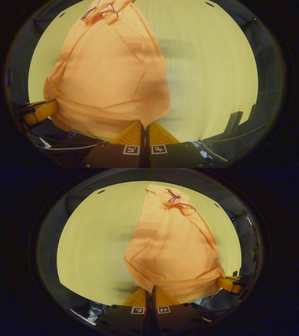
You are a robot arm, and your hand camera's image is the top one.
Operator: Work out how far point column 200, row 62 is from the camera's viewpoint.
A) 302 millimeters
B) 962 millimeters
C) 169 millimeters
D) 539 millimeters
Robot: C
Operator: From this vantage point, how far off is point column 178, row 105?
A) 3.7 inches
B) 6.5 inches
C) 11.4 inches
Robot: B
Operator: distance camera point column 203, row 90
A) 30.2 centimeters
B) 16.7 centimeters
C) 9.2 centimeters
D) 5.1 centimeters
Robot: B
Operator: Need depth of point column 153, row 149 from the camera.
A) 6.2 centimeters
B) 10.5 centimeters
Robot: A
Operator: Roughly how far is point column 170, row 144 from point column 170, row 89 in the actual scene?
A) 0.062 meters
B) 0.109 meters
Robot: B
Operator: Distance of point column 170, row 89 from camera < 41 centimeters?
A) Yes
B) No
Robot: A
